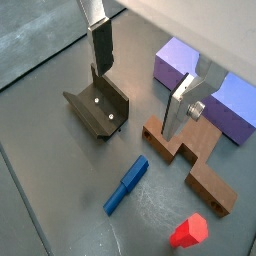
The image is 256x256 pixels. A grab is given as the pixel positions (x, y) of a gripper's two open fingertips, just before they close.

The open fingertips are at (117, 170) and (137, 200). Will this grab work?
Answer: Yes

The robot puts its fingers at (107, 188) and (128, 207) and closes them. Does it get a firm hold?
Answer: Yes

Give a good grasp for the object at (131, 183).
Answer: [[118, 175], [134, 197]]

